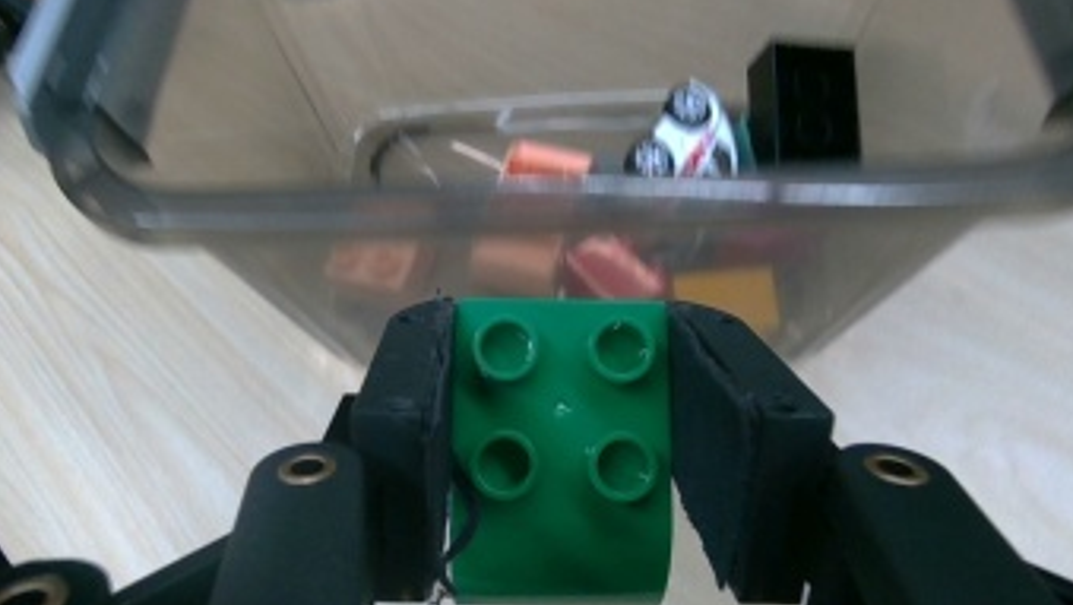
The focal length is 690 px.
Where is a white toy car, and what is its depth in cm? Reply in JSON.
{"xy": [688, 147], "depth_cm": 23.8}
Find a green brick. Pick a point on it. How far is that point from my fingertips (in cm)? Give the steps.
Where the fingertips would meet: pixel (553, 350), depth ≈ 11.2 cm
Green brick: pixel (561, 457), depth ≈ 9.9 cm
Ahead = object depth - fingertip depth = 9.9 - 11.2 = -1.3 cm
Right of the fingertips ≈ 0.0 cm
Down from the fingertips ≈ 1.5 cm
Distance = sqrt(ahead^2 + right^2 + down^2) = sqrt((-1.3)^2 + 0.0^2 + 1.5^2) = 2.0 cm
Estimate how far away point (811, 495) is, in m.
0.075
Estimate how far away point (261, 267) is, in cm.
18.0
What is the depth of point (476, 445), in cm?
9.8
